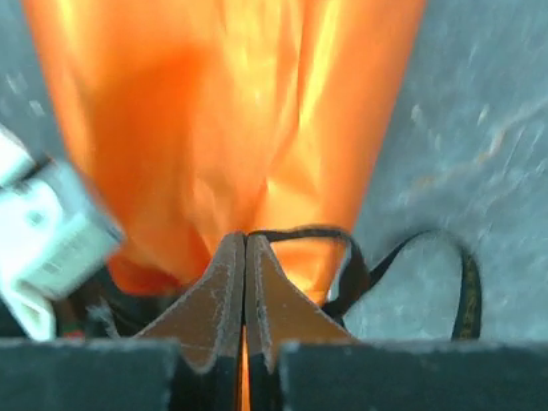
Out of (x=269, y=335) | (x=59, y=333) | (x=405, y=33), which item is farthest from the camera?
(x=405, y=33)

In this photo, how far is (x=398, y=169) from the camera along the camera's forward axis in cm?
36.2

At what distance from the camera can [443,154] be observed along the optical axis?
1.194 feet

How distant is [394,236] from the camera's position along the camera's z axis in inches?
14.19

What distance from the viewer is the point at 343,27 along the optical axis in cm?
23.8

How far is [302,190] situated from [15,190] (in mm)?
141

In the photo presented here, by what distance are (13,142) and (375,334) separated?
0.839 ft

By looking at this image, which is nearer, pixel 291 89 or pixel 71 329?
pixel 71 329

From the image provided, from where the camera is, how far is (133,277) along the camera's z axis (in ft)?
1.011

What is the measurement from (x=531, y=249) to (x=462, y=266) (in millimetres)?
50

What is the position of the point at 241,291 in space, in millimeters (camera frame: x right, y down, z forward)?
(-6, 17, 102)

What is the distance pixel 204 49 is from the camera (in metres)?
0.281

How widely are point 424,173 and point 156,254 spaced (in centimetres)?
19.0

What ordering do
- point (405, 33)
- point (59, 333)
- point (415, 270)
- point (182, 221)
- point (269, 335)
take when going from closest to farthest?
point (269, 335), point (59, 333), point (405, 33), point (182, 221), point (415, 270)

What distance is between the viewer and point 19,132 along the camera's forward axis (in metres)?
0.355

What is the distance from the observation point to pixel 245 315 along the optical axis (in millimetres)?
94

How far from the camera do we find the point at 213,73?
0.940 ft

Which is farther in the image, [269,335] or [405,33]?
[405,33]

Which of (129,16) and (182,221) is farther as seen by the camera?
(182,221)

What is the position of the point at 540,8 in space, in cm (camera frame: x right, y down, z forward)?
(19.2, -14.2, 37.1)

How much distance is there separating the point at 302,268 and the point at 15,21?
270mm

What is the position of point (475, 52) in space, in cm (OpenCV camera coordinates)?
(14.3, -10.9, 36.8)

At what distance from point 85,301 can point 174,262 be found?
0.093 metres
